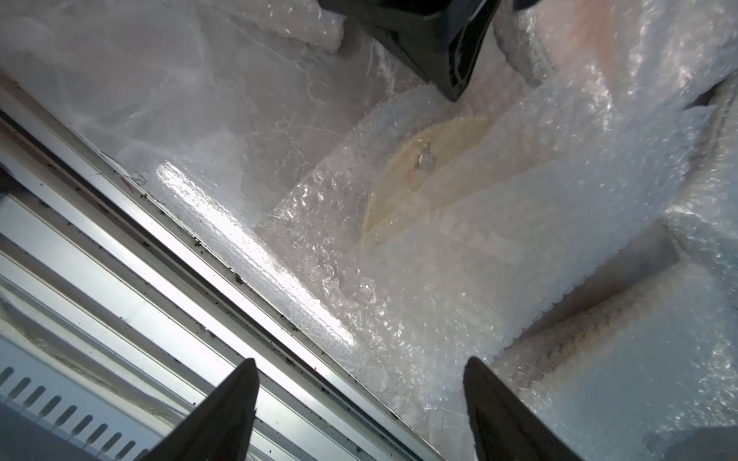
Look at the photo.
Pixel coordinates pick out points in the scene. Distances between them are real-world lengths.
Pixel (248, 332) and pixel (615, 292) are 0.325 m apart.
Pixel (248, 62) is at a depth of 0.160 m.
In camera coordinates, pixel (248, 332) has a depth of 0.190 m.
From the lens, pixel (612, 434) is about 0.222 m away.
